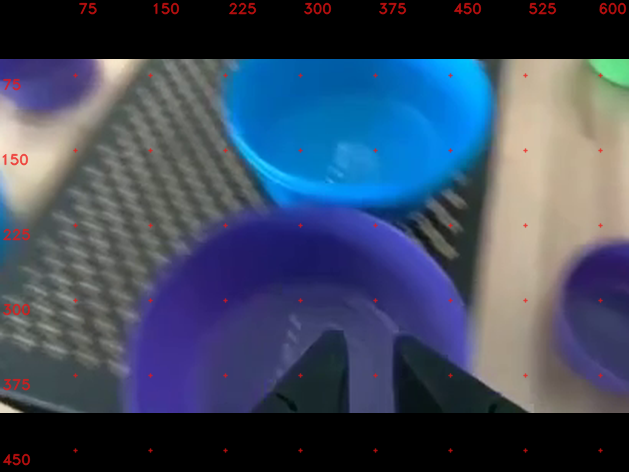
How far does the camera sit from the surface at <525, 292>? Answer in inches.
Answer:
I'd say 15.4 inches.
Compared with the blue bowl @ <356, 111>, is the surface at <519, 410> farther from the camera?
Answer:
No.
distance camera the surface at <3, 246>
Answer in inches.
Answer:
Maybe 16.8 inches.
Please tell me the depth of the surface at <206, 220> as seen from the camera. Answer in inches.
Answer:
I'd estimate 10.0 inches.
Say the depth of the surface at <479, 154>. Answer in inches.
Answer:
Somewhere near 10.8 inches.
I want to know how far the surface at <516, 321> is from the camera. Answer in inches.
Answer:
Maybe 14.9 inches.
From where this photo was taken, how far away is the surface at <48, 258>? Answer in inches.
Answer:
About 9.6 inches.
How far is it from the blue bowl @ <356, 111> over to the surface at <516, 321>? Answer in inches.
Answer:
Somewhere around 8.4 inches.
